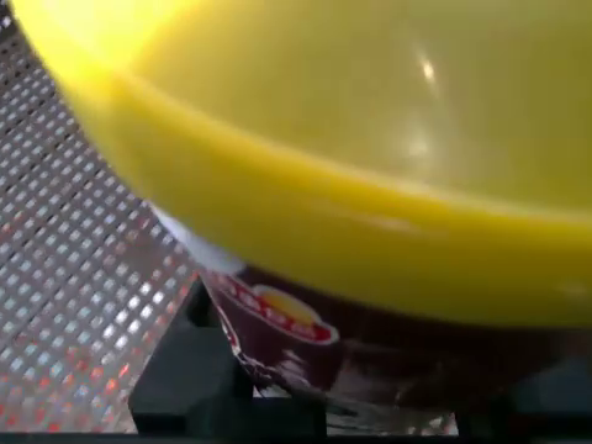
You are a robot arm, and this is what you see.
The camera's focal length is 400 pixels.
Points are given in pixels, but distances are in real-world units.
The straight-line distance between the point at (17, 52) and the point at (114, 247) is eighteen centimetres.
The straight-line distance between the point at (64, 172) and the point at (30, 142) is four centimetres.
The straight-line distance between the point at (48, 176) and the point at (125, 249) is nine centimetres.
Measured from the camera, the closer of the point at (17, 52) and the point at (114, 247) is the point at (114, 247).
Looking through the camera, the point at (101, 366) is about twenty-six centimetres away.
